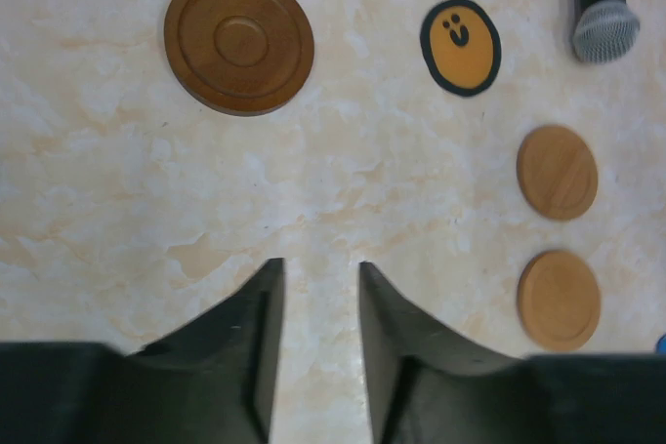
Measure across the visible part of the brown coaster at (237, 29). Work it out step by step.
True size ≈ 10.7 cm
Edge pixels: (166, 49), (312, 49)
Size in pixels = 312 − 166 = 146 px
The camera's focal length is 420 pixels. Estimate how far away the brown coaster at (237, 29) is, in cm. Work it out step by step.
Distance = focal length × true size ÷ size in pixels = 420 × 10.7 ÷ 146 = 30.8 cm
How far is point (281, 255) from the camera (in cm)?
31.3
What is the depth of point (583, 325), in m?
0.381
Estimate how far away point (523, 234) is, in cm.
37.7
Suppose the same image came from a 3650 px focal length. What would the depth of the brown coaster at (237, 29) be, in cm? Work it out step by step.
Distance = focal length × true size ÷ size in pixels = 3650 × 10.7 ÷ 146 = 267.5 cm
